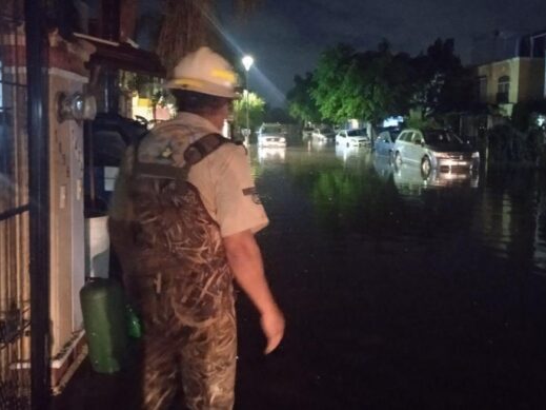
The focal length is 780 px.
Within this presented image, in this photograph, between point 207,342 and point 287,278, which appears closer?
point 207,342

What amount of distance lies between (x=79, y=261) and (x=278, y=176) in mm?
18655

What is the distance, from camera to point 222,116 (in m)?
3.40

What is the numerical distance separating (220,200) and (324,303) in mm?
4677

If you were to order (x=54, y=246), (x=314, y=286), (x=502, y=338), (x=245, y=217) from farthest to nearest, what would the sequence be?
(x=314, y=286), (x=502, y=338), (x=54, y=246), (x=245, y=217)

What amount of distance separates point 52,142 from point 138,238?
173 centimetres

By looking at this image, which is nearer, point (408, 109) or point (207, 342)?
point (207, 342)

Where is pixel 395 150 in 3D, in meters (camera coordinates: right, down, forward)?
(4.82, -2.16, 30.54)

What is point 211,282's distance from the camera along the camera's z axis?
10.6ft

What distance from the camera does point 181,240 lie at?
3.17m

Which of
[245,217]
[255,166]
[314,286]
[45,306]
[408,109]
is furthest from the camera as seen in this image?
[408,109]

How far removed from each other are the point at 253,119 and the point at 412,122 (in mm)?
29048

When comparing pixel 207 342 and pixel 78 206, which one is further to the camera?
pixel 78 206

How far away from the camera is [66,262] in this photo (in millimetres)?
5155

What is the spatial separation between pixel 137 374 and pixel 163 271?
1.88 m

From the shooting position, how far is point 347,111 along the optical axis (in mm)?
57608

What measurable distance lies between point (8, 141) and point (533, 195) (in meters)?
16.5

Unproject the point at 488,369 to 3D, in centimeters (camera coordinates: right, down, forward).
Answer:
(157, 120, 563)

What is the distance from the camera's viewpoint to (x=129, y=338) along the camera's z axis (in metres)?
4.36

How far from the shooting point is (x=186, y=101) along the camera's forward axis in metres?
3.33

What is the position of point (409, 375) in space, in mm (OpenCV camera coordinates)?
(971, 1210, 5489)

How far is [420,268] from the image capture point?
9473mm

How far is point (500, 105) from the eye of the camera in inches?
1938
